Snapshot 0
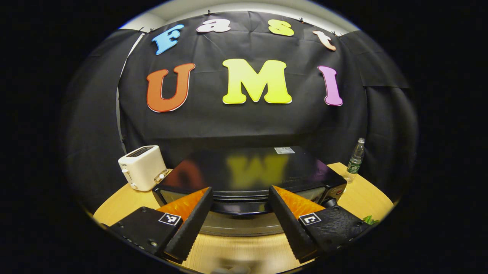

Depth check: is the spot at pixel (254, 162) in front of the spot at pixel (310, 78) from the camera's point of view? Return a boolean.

true

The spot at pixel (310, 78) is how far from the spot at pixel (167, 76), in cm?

About 74.8 cm apart.

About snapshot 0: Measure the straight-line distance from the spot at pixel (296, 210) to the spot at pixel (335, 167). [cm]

Somewhere around 54.3 cm.

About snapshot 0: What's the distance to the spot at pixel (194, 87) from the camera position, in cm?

47.8 cm or so.

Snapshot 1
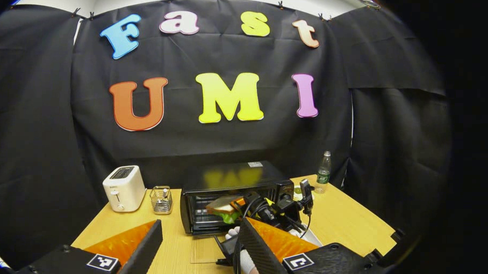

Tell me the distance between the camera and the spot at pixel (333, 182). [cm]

Looks like 103.0 cm.

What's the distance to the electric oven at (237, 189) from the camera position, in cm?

Approximately 41.9 cm.

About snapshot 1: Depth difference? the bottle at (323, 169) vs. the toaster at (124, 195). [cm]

20.9 cm more distance.

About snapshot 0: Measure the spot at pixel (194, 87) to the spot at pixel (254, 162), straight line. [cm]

They're about 47.7 cm apart.

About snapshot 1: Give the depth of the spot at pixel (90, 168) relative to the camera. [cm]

It's roughly 61.8 cm from the lens.

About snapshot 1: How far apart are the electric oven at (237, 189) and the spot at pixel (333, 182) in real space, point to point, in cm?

About 90.7 cm apart.

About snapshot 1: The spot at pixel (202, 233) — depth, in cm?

Depth: 41.4 cm.

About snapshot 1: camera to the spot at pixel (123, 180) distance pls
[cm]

46.3 cm from the camera.

